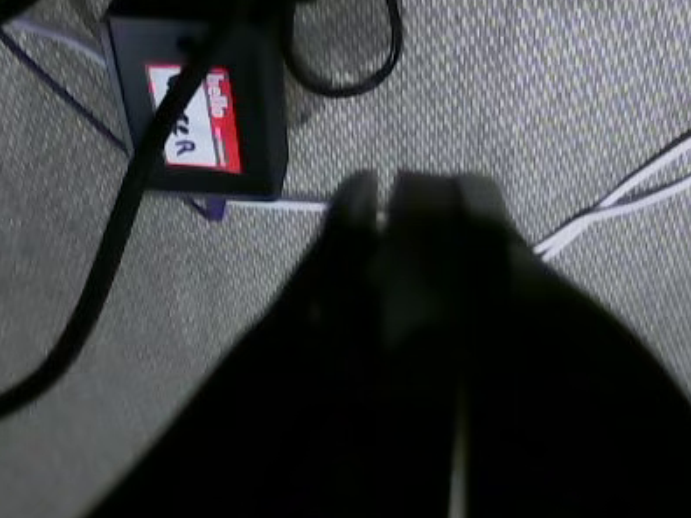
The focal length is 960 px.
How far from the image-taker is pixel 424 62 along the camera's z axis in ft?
2.183

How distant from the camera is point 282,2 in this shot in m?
0.602

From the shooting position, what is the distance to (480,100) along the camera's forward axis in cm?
68.2

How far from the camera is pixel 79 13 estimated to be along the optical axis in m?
0.673

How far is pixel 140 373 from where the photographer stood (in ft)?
2.998

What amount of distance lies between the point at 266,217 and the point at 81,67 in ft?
0.571

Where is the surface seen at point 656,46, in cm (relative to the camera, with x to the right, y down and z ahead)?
(21.1, -14.3, 64.3)

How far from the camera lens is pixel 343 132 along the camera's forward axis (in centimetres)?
71.1

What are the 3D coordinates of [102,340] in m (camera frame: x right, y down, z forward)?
(-0.216, 0.075, 0.887)

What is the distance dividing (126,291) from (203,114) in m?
0.281

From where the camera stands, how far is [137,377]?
0.918 meters

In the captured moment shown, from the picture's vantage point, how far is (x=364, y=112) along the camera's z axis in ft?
2.289

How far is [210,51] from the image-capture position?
575 mm

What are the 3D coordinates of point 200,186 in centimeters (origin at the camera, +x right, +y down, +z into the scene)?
(-9.2, -4.6, 64.3)
